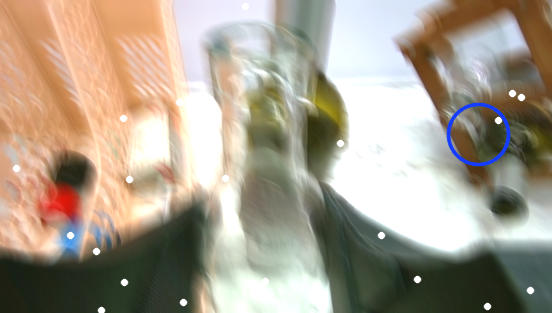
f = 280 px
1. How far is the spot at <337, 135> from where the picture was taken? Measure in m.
Approx. 0.167 metres
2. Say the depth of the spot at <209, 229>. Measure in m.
Approx. 0.110 metres
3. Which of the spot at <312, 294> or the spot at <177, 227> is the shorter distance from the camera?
The spot at <177, 227>
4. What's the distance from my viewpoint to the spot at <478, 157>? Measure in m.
Approx. 0.346 metres
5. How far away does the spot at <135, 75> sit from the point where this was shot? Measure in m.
Approx. 0.366 metres
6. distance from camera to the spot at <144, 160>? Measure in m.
Approx. 0.326 metres
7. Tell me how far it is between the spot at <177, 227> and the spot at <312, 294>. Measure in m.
Approx. 0.065 metres
